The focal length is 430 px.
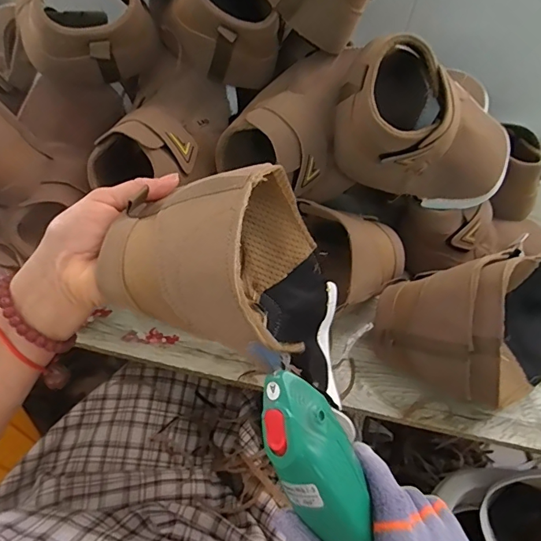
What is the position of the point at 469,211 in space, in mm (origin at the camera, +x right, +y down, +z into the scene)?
(270, -81, 589)

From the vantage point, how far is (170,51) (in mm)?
555

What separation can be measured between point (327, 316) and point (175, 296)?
21.3cm

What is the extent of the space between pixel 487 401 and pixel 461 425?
0.060 m

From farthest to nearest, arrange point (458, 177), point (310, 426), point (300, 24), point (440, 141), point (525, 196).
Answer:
point (525, 196) > point (458, 177) > point (300, 24) > point (440, 141) > point (310, 426)

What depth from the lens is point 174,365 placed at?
0.530 meters

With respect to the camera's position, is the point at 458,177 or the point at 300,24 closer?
the point at 300,24

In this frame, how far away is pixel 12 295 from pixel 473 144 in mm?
517

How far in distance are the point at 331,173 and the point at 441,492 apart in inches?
18.10

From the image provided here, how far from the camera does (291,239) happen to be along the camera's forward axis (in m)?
0.384

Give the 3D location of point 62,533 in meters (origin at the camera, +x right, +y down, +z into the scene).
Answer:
(-0.131, 0.166, 0.273)

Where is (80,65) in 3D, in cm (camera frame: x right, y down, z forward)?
(-23.5, -25.4, 53.5)

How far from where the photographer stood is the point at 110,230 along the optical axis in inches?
11.64

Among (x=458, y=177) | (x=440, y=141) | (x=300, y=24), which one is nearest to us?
(x=440, y=141)

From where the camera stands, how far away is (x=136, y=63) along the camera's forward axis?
1.802ft

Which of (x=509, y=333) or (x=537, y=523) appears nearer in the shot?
(x=509, y=333)

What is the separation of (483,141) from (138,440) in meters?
0.560

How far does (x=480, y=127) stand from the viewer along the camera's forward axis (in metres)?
0.533

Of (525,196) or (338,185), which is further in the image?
(525,196)

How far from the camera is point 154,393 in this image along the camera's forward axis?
558 mm

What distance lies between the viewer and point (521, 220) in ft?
2.294

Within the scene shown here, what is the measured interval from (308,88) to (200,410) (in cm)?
44.3

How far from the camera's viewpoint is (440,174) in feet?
1.811
